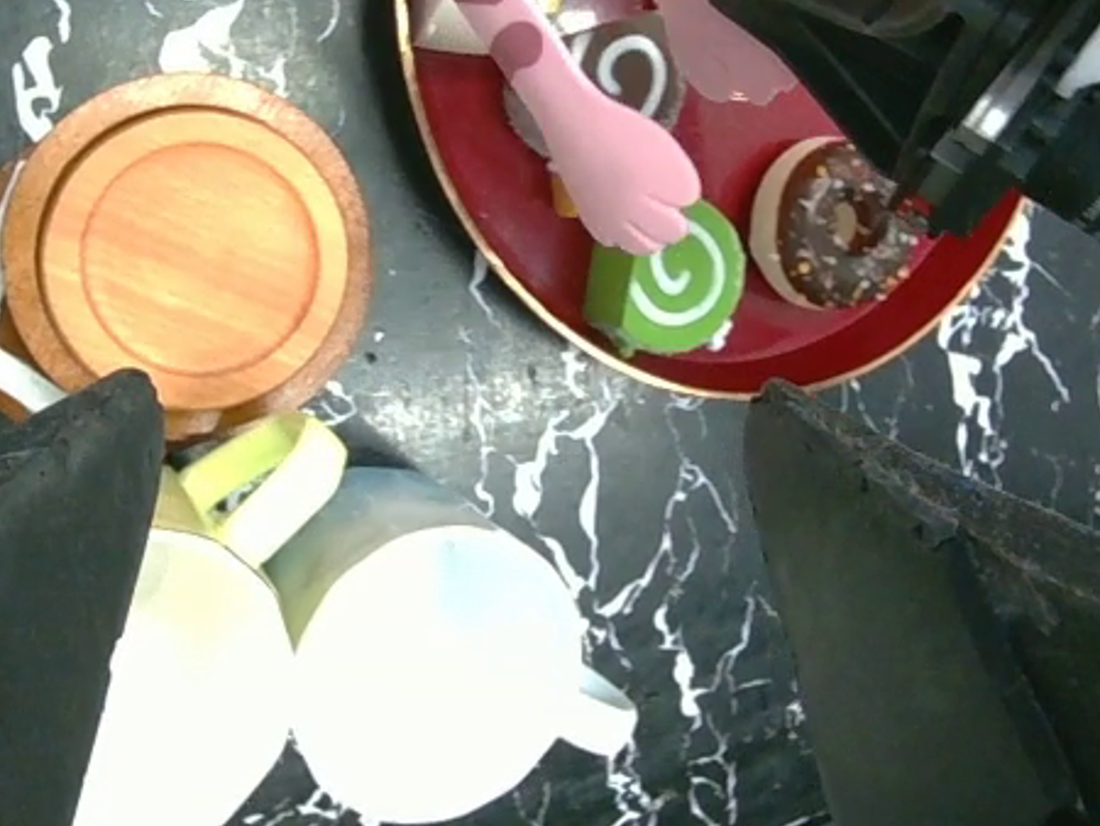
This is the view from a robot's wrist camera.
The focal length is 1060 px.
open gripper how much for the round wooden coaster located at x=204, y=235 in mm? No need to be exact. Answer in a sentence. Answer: I'd say 106mm.
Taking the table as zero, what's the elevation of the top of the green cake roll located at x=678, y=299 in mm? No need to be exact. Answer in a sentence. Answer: Its top is 41mm up.
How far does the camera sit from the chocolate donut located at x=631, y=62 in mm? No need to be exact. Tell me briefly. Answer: 363mm from the camera.
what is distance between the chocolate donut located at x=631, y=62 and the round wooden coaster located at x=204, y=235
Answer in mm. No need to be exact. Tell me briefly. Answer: Straight line: 156mm.
